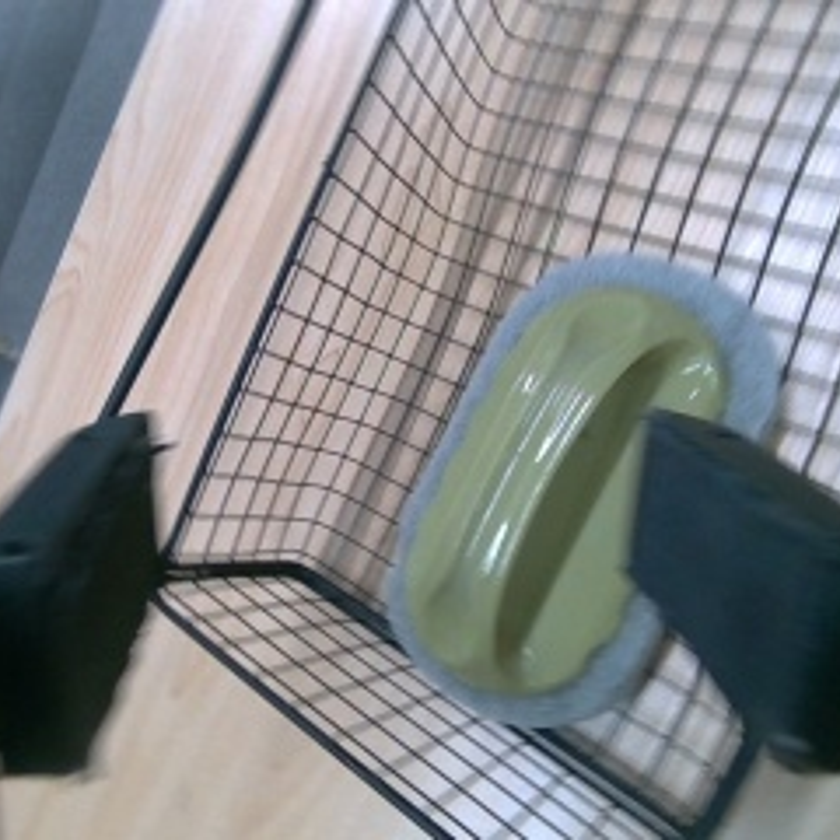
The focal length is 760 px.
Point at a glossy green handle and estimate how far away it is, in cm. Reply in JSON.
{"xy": [516, 561], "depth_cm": 19.5}
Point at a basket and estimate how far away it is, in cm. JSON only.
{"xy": [799, 145], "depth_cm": 21.3}
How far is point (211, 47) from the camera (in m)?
0.355
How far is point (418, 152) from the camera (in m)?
0.282
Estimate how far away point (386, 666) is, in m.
0.261
